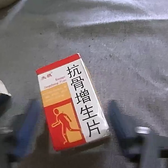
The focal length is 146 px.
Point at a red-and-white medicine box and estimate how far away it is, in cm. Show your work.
Position in the image: (73, 104)
Edge pixels: (44, 113), (96, 94)
Apparent size = sqrt((96 - 44)**2 + (113 - 94)**2) = 55 px
Real size ~ 4.6 cm
Depth = focal length * real size / apparent size = 146 * 4.6 / 55 = 12.2 cm
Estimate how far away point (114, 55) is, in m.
0.18
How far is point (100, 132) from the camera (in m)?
0.10
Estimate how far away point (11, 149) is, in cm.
6.8
